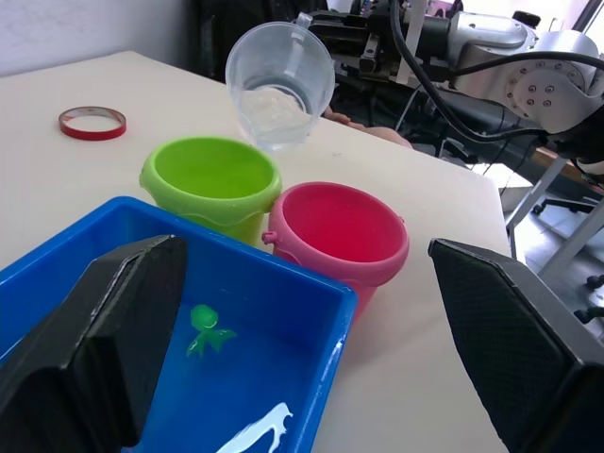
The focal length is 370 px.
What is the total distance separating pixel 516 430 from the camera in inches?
2.54

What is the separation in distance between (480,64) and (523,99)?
0.046 metres

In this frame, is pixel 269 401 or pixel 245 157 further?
pixel 245 157

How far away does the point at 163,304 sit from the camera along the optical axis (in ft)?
0.263

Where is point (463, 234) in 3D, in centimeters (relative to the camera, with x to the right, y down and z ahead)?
(22.1, 0.9, 49.5)

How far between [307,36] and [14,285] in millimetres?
273

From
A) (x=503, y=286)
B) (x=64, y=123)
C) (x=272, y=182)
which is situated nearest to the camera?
(x=503, y=286)

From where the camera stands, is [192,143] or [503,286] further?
[192,143]

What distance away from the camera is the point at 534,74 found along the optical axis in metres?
0.283

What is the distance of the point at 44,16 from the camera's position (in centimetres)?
64.8

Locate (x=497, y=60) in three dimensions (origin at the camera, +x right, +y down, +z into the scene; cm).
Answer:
(15.4, -12.9, 28.3)

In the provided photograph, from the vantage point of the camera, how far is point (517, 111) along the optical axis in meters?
0.307

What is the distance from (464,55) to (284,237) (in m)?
0.206

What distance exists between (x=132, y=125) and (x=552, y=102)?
53.2 cm

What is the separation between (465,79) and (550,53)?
0.194ft

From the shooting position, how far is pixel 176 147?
334 mm

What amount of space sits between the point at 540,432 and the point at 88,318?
0.075m

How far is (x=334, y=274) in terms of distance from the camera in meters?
0.260

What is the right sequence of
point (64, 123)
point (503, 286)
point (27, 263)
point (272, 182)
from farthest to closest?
point (64, 123) → point (272, 182) → point (27, 263) → point (503, 286)

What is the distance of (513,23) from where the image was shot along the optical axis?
0.292 metres

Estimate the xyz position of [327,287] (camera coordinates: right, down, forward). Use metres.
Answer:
(0.019, 0.039, 0.245)

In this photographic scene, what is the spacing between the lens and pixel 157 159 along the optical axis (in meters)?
0.312

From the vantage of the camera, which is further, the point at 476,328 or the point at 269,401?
the point at 269,401
